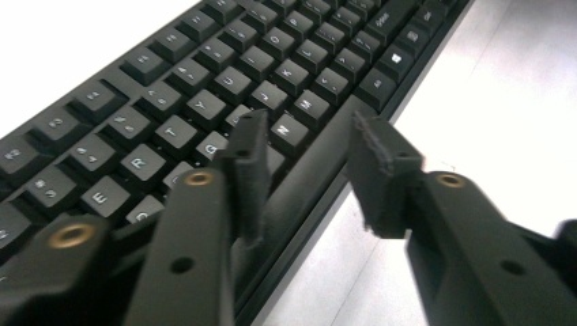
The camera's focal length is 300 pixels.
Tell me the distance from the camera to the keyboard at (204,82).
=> 14.4 cm
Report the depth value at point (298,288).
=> 12.5 cm
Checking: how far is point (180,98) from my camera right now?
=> 13.7 cm
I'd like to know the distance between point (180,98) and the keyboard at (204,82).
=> 1.5 cm
